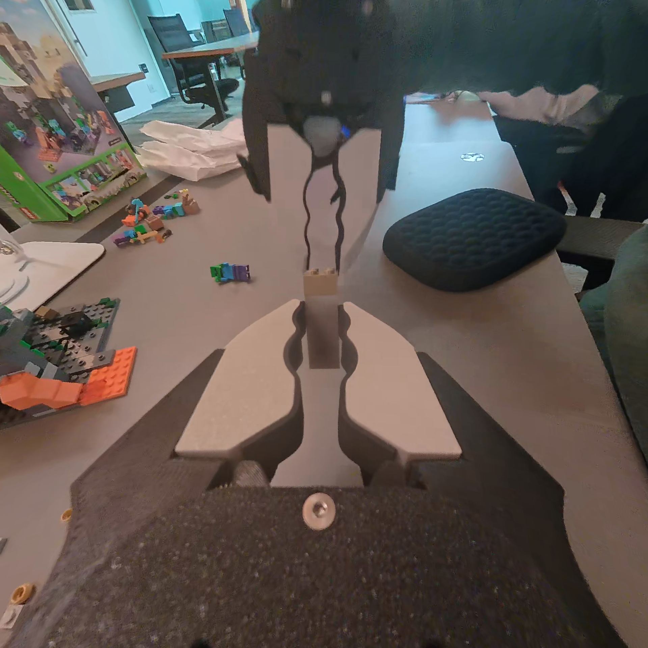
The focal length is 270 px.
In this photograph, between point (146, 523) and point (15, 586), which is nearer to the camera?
point (146, 523)

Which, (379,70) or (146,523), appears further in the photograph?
(379,70)

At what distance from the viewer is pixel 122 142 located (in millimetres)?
500

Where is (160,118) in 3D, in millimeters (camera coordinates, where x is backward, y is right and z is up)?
(-4119, -2472, 3106)

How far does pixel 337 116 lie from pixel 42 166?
0.483m

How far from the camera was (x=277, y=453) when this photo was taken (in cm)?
7.1

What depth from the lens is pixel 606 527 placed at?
13.7 cm

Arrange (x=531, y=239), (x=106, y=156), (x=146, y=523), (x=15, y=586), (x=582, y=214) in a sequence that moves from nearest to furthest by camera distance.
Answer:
(x=146, y=523), (x=15, y=586), (x=531, y=239), (x=106, y=156), (x=582, y=214)

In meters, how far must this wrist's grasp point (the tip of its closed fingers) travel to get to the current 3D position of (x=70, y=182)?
0.531

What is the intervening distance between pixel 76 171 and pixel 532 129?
101.8cm

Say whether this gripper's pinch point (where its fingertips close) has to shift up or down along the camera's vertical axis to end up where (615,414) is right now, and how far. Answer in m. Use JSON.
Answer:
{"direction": "down", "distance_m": 0.066}

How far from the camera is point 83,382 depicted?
0.728 feet

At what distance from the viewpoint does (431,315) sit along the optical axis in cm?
23.9

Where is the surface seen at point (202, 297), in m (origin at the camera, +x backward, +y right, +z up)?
(-0.285, -0.128, 0.027)

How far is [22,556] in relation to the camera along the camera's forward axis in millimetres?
153

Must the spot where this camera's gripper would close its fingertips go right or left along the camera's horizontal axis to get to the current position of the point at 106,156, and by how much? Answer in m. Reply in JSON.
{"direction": "left", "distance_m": 0.378}

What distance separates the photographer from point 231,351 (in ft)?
0.303

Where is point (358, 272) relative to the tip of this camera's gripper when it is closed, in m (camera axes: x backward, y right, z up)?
(-0.144, 0.038, 0.045)

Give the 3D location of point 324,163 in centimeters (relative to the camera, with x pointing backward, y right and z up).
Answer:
(-21.8, 0.1, 12.9)

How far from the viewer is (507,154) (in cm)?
44.1

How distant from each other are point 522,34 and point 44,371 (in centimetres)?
43.3

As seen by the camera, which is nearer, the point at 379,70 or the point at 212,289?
the point at 379,70

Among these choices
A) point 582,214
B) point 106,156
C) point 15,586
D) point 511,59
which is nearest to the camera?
point 15,586

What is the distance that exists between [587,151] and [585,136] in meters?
0.050

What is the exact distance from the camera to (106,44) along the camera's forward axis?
4.029 m

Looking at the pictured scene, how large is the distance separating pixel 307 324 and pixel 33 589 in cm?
20.1

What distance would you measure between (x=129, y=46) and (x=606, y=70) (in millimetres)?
6754
